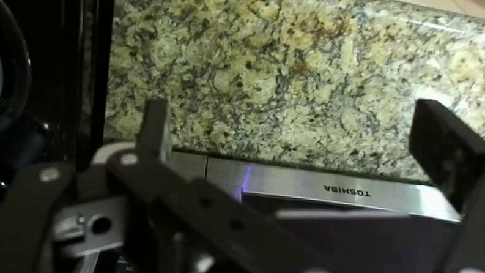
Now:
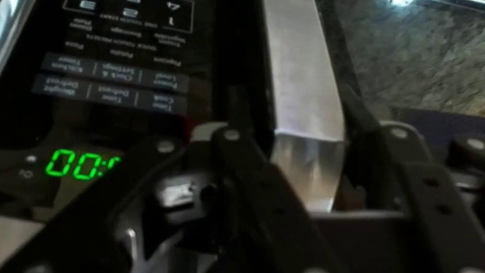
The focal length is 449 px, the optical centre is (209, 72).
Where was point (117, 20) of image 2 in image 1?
hidden
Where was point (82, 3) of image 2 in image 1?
hidden
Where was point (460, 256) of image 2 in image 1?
on the gripper
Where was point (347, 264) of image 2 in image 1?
on the gripper
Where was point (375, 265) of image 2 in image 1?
on the gripper
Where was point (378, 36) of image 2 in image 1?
hidden
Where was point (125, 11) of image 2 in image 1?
hidden
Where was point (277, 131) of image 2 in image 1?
out of view
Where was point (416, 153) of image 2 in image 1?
on the gripper
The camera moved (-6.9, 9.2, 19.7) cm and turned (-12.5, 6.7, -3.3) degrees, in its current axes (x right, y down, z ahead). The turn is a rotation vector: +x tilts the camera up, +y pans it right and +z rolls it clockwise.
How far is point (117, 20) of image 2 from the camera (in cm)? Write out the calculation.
Same point in image 1: hidden, so can't triangulate
Estimated depth ≈ 22.3 cm
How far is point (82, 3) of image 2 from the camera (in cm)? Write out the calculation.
Same point in image 1: hidden, so can't triangulate
Estimated depth ≈ 22.7 cm
